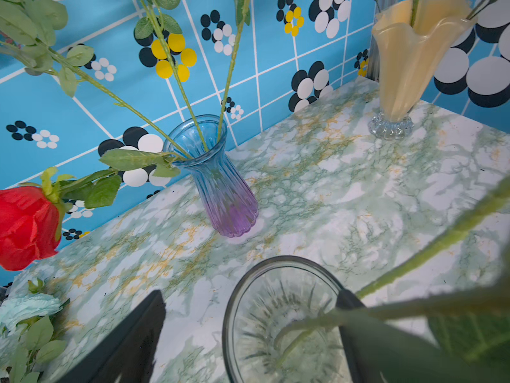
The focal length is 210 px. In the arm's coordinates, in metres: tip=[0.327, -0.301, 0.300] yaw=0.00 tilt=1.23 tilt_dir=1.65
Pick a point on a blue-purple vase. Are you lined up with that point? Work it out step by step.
Blue-purple vase: pixel (220, 185)
Going straight down, the gripper lands at: (294, 365)
Offset right in the picture: about -0.078 m
Offset up in the picture: about 0.210 m
Picture right, in the arm's axes = (cos(yaw), sin(yaw)) = (cos(0.00), sin(0.00)) = (1.000, 0.000)
Picture up, in the arm's axes = (-sin(yaw), cos(yaw)) = (0.000, 1.000)
Move = offset right * picture right + offset up * picture up = -0.078 * (1.000, 0.000) + 0.210 * (0.000, 1.000) = (-0.078, 0.210) m
Goal = tip + move = (0.327, -0.301) + (-0.078, 0.210) = (0.249, -0.091) m
Length of the move = sqrt((-0.078)^2 + 0.210^2) = 0.224 m
Lined up (within 0.02 m)? 0.224 >= 0.02, so no
